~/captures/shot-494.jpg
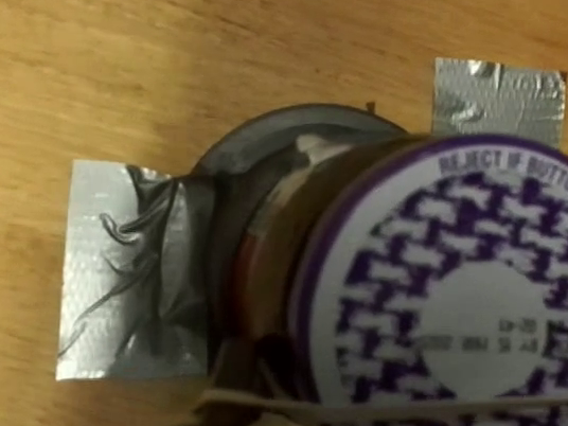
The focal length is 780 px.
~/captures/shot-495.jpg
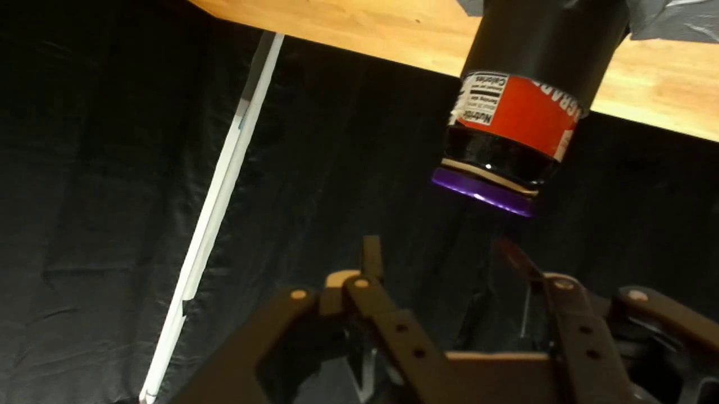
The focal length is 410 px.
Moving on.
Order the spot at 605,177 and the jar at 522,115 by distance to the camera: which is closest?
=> Looks like the jar at 522,115.
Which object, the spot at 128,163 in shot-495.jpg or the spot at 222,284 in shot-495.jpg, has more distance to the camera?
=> The spot at 222,284 in shot-495.jpg.
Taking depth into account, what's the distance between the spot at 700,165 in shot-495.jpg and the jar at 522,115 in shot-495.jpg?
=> ~22.2in
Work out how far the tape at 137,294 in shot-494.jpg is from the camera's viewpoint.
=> Its depth is about 10.1in.
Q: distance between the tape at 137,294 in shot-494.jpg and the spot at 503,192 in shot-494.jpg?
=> Around 6.0in, point to point.
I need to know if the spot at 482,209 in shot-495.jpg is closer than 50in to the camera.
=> yes
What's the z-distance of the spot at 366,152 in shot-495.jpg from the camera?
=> About 34.3in.
